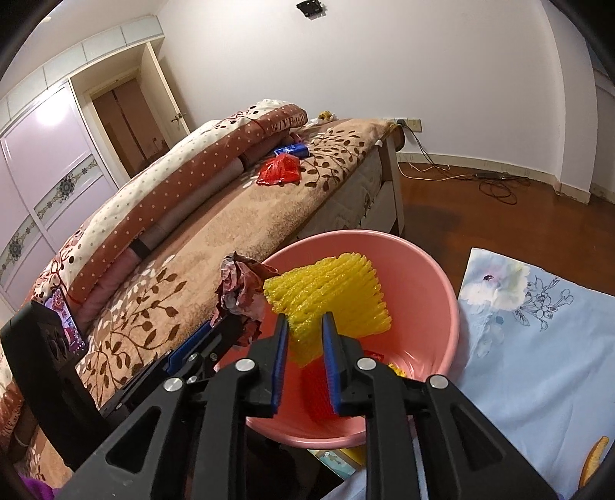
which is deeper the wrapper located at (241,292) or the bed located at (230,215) bed
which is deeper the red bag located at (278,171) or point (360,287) red bag located at (278,171)
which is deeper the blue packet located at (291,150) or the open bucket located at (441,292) blue packet
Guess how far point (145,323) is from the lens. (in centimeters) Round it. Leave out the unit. 29
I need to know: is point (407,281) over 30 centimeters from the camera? no
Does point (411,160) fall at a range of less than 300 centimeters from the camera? yes
